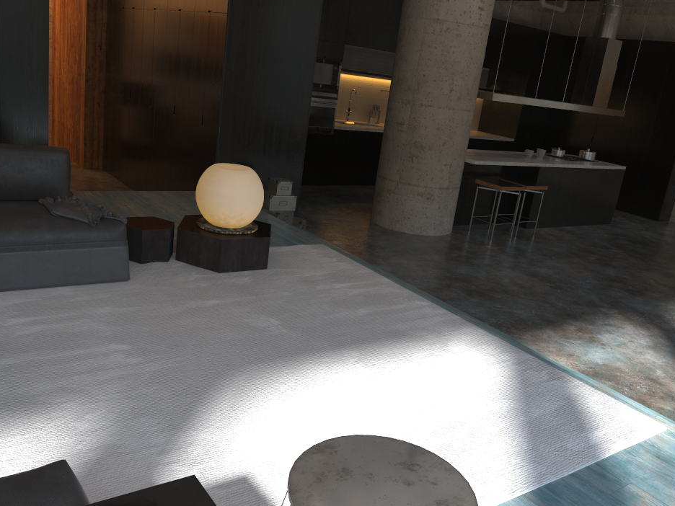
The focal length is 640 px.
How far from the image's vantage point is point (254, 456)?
2.35 m

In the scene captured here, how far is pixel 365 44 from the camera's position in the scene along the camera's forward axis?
9854 millimetres

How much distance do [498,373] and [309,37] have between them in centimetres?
424

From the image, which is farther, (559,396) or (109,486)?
(559,396)

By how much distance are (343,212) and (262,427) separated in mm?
6152

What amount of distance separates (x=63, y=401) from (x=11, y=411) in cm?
18

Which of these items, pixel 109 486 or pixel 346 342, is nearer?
pixel 109 486

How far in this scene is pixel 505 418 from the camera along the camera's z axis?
9.37 feet

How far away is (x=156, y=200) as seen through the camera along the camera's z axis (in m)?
5.93

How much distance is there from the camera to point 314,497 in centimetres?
144

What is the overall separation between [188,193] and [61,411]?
4.10 m

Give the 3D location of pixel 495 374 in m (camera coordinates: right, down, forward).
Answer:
(0.81, 0.63, 3.28)

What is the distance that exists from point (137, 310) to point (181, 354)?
579 mm

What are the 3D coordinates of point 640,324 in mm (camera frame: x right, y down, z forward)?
(2745, 650, 5739)

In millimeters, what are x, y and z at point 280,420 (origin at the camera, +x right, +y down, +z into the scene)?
(-230, 681, 2602)

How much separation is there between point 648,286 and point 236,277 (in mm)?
4987

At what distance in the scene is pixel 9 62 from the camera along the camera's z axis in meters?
4.89

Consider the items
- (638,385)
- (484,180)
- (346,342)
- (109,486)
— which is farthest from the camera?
(484,180)

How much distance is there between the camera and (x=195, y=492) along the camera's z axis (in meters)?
1.54

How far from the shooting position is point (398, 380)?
121 inches

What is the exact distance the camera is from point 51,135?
1046cm

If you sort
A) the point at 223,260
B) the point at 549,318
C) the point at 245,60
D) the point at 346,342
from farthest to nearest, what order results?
the point at 245,60 > the point at 549,318 > the point at 223,260 > the point at 346,342

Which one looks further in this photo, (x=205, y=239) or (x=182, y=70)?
(x=182, y=70)
